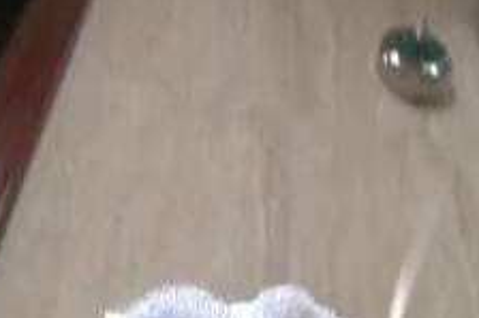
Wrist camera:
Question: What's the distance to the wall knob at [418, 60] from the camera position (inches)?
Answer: 30.3in.

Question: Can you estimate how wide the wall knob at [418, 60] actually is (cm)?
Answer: 8.1cm.

